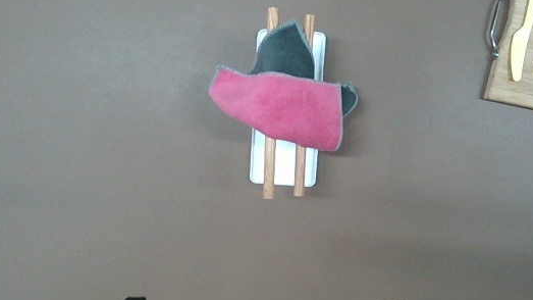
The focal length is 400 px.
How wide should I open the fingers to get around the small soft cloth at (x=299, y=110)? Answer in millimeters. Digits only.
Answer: 80
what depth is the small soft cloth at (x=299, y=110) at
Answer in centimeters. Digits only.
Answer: 50.2
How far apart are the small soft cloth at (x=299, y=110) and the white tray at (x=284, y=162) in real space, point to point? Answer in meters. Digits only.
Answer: 0.149
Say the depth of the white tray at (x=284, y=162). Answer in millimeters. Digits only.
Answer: 635
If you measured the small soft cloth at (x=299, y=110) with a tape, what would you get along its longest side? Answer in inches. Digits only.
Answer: 7.3
